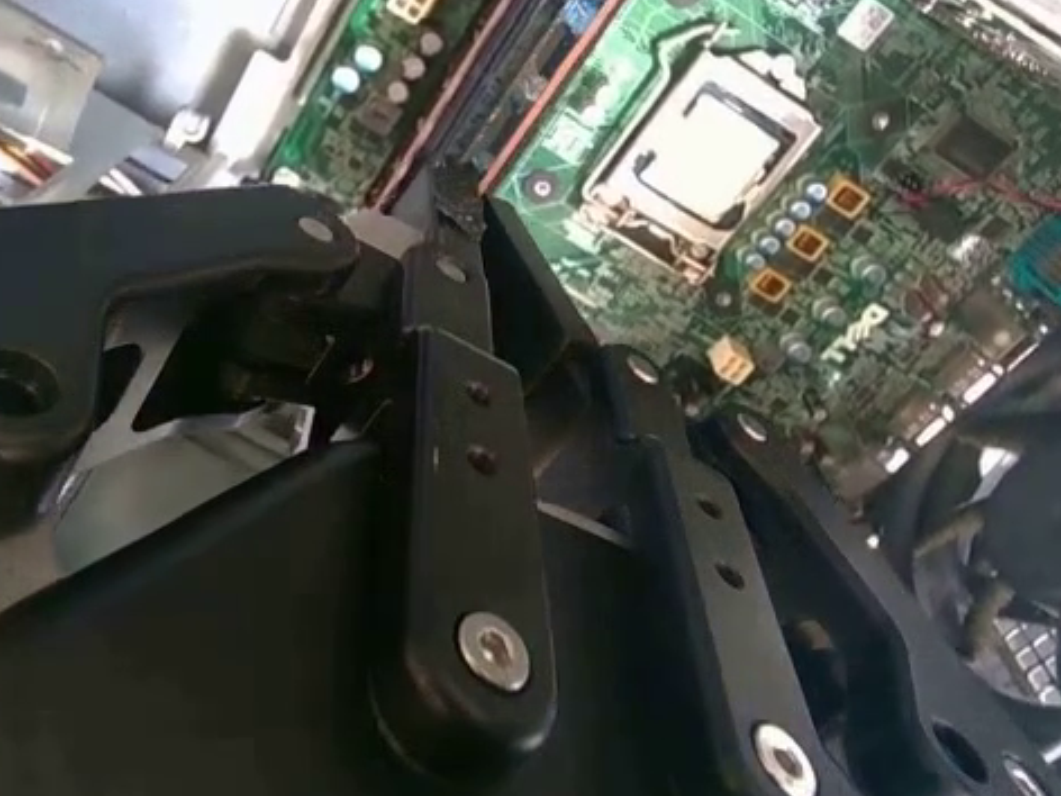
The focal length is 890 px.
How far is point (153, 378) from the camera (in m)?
0.095
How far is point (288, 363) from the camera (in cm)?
10.8
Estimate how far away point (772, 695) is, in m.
0.071
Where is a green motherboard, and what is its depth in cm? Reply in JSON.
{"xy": [925, 192], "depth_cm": 28.1}
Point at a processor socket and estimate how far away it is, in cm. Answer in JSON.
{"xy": [711, 145], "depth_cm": 27.8}
